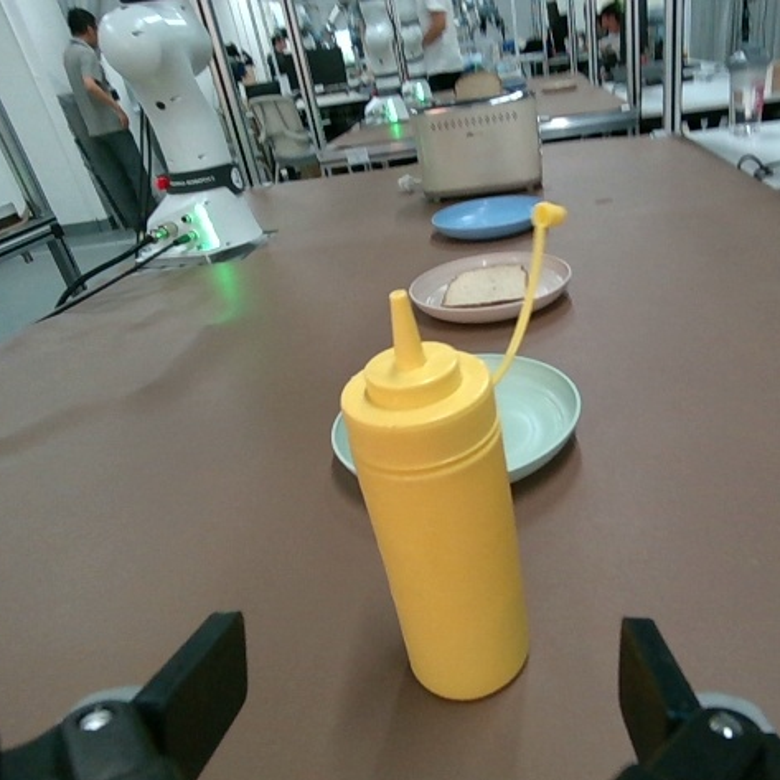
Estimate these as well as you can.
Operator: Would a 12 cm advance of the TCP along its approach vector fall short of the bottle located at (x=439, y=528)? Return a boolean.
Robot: False
